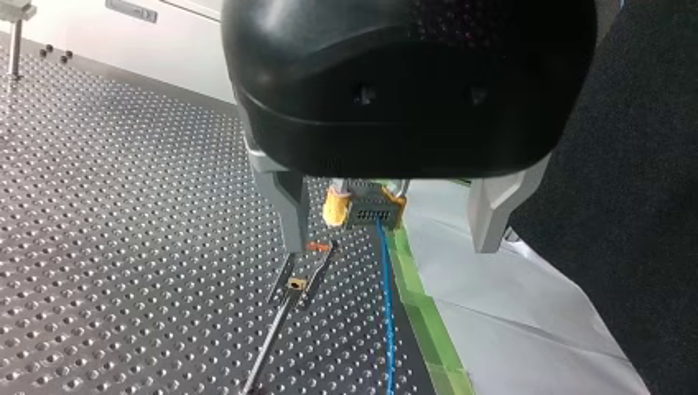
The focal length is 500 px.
Of the spot at pixel [603, 213] and the spot at pixel [588, 344], the one nearer the lens is the spot at pixel [588, 344].
Of the spot at pixel [282, 321] and the spot at pixel [639, 213], the one nearer the lens is the spot at pixel [282, 321].
Of the spot at pixel [577, 153] and the spot at pixel [157, 144], the one nearer the lens is the spot at pixel [157, 144].
The distance from the camera to the spot at pixel [572, 329] comes out to 74.6 cm.
Taking depth into account, the spot at pixel [588, 344] and the spot at pixel [157, 144] are 68.5 cm apart.
In the real scene, the spot at pixel [577, 153] and the spot at pixel [572, 329] are separated by 33.3 cm, point to point.
